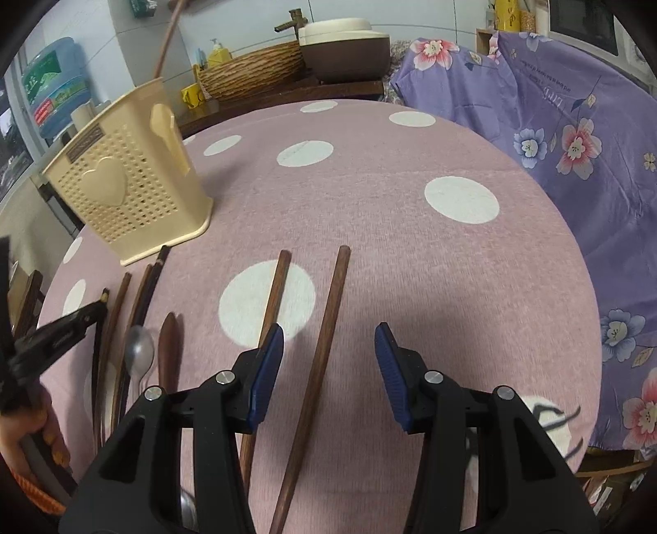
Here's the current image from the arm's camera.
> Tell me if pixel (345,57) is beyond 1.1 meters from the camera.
no
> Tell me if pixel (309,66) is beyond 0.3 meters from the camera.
yes
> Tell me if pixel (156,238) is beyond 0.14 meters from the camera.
yes
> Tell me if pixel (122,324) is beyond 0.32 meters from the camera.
no
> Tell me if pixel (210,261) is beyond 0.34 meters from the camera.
no
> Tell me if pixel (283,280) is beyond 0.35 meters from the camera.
no
